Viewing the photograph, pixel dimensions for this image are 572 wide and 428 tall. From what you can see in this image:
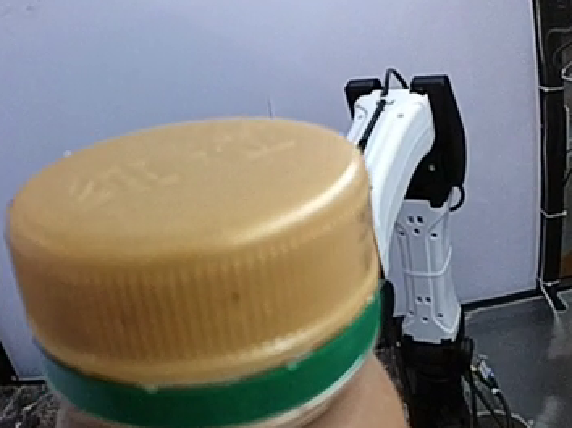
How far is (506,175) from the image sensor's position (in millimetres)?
822

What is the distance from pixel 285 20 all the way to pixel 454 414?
1.888 feet

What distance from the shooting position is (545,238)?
2.779ft

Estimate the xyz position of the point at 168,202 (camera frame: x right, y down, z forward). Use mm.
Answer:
(-12, -1, 57)

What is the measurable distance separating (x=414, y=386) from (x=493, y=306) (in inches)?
10.71

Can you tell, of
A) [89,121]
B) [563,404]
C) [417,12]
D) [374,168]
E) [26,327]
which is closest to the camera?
[374,168]

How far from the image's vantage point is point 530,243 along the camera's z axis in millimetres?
869

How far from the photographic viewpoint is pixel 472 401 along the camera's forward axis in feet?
2.25

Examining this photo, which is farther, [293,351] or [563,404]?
[563,404]

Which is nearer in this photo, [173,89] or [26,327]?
[173,89]

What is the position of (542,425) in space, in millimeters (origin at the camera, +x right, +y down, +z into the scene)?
(336, 270, 632)

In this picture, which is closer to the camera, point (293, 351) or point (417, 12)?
point (293, 351)

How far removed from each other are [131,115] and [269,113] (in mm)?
203

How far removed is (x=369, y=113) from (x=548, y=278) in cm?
60.7

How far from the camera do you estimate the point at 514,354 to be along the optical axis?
0.77 metres

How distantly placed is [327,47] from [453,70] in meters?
0.19

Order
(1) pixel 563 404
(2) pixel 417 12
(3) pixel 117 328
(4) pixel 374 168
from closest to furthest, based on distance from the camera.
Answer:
(3) pixel 117 328, (4) pixel 374 168, (1) pixel 563 404, (2) pixel 417 12

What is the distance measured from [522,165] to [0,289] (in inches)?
36.08

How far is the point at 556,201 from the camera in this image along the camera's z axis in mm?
818

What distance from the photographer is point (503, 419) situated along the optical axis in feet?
2.17

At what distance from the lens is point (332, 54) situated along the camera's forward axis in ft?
2.48

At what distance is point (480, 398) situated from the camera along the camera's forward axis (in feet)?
2.27

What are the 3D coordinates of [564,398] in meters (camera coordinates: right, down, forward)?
(0.383, 0.247, 0.664)
